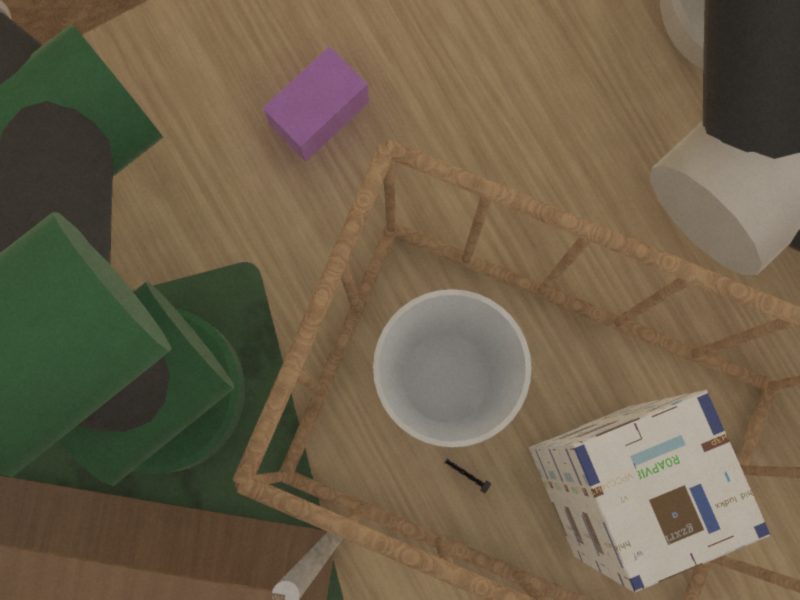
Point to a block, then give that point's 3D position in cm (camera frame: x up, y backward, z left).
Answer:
(317, 103), at (12.1, -69.9, 5.1)

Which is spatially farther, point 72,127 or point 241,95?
point 241,95

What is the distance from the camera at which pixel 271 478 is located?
0.599 metres

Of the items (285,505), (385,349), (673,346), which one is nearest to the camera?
(285,505)

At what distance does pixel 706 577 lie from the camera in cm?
68.6

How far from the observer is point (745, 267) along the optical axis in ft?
2.067

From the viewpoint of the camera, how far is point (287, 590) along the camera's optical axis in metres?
0.387

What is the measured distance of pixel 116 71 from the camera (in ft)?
2.426

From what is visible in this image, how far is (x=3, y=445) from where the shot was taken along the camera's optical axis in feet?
1.477

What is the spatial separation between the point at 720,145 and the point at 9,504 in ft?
1.530

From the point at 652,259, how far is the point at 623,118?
0.241m

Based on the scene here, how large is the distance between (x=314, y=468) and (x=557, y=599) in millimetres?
167

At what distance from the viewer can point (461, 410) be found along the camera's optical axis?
2.307 ft

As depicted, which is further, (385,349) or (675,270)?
(385,349)

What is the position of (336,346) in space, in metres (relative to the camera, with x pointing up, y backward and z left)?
(-0.029, -0.703, 0.039)

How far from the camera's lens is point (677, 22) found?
28.15 inches

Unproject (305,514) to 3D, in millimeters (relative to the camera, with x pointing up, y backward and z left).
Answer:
(-94, -501, 42)

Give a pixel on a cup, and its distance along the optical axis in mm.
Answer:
[452,368], 707 mm

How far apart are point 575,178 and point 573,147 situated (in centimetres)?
2.0
